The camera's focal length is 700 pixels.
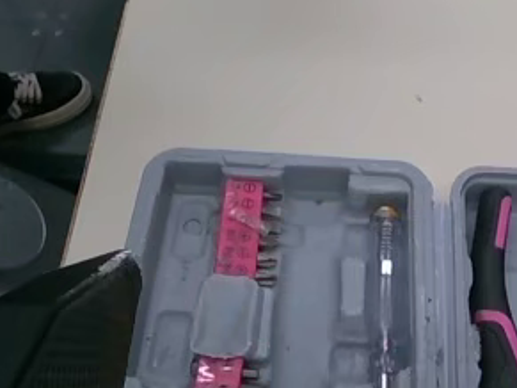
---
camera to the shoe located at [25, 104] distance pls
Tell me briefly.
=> That's 114.3 centimetres.
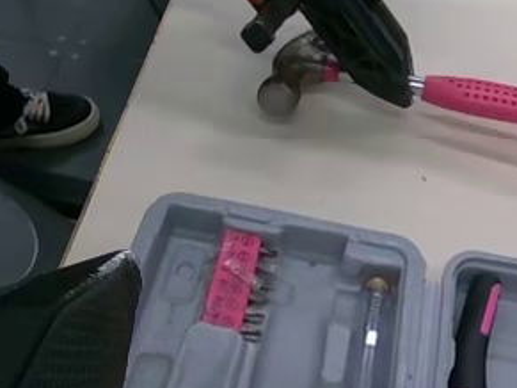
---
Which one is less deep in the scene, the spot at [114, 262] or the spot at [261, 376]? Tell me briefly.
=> The spot at [114, 262], it seems.
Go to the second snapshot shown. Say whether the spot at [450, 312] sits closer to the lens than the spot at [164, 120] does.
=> yes
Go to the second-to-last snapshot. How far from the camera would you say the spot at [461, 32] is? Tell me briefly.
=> The camera is 35.5 centimetres from the spot at [461, 32].
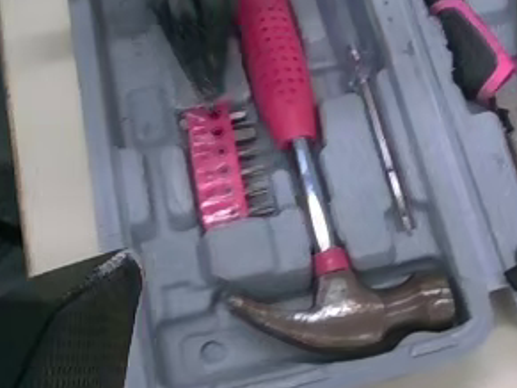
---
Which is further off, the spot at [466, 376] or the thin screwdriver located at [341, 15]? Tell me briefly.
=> the thin screwdriver located at [341, 15]
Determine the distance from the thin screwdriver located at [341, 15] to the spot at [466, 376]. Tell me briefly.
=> I get 14.2 centimetres.
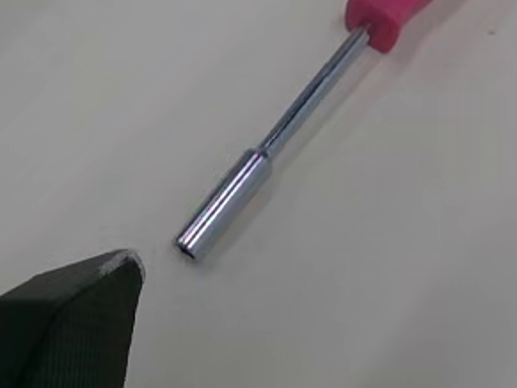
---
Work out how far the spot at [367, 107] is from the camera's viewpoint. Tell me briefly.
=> Roughly 21.1 centimetres from the viewpoint.
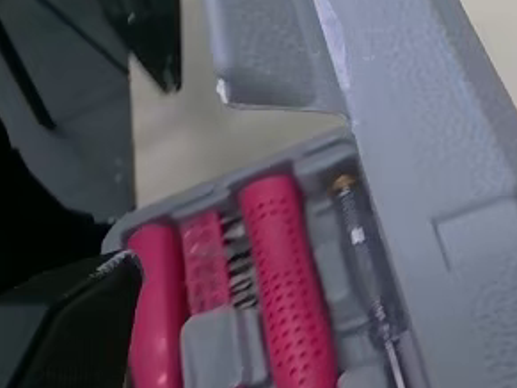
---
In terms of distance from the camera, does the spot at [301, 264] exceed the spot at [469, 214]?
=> yes
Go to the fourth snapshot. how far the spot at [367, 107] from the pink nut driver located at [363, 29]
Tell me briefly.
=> Close to 2.5 centimetres.
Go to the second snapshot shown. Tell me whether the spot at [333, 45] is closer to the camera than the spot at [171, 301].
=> no
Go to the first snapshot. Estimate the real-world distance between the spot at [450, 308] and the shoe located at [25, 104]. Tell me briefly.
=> About 101.2 centimetres, straight-line.
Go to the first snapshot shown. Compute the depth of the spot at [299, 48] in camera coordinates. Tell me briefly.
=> Close to 35.6 centimetres.
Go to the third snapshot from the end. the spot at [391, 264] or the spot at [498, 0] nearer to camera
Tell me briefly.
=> The spot at [391, 264] is the nearer one.
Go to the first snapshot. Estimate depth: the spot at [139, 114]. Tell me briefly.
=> It's roughly 33.9 centimetres from the lens.
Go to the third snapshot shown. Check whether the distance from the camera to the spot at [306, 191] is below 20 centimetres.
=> no
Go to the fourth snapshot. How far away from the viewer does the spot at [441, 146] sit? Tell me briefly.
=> 20.6 centimetres from the camera.
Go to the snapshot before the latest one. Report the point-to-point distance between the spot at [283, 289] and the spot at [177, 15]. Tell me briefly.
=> roughly 9.4 centimetres
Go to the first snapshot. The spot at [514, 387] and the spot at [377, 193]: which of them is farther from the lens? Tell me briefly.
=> The spot at [377, 193], it's more distant.
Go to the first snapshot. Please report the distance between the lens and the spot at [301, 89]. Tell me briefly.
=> I'd estimate 34.1 centimetres.
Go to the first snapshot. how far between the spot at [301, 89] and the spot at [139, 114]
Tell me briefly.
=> About 7.8 centimetres apart.
